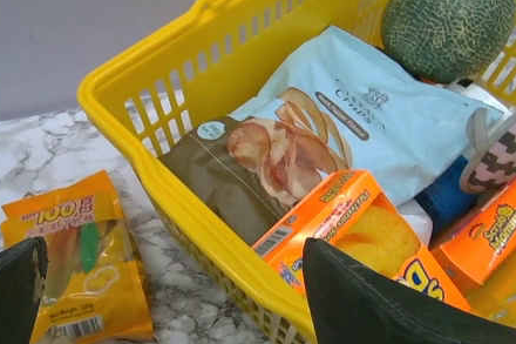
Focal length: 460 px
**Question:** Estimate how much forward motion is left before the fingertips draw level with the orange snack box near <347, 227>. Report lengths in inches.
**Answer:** 3.7 in

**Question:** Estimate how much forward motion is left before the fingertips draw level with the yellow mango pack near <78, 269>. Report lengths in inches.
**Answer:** 5.8 in

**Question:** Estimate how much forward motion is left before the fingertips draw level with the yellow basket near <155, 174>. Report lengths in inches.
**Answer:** 4.5 in

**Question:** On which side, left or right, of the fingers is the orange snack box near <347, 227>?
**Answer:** right

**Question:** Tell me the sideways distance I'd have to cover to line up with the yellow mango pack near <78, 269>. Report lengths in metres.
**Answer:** left 0.105 m

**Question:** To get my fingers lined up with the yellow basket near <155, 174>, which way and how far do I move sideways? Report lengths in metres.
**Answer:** left 0.017 m

